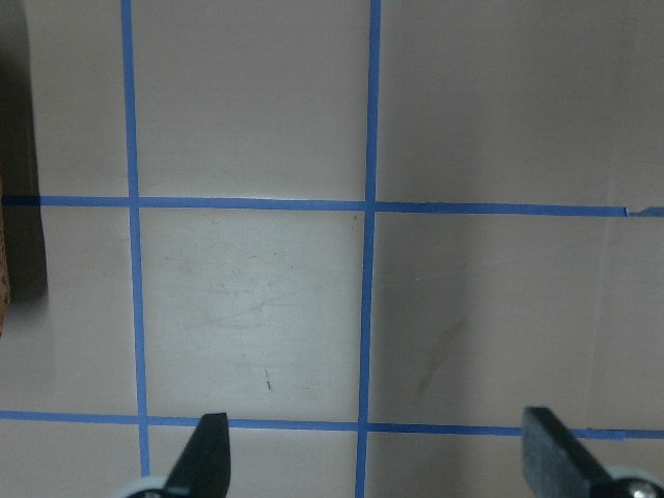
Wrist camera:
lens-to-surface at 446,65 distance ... 457 mm.
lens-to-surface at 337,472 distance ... 526 mm.
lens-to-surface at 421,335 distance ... 499 mm.
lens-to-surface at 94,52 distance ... 464 mm.
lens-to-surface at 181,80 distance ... 466 mm.
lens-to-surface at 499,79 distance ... 458 mm.
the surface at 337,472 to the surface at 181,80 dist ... 441 mm.
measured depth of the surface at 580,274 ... 485 mm.
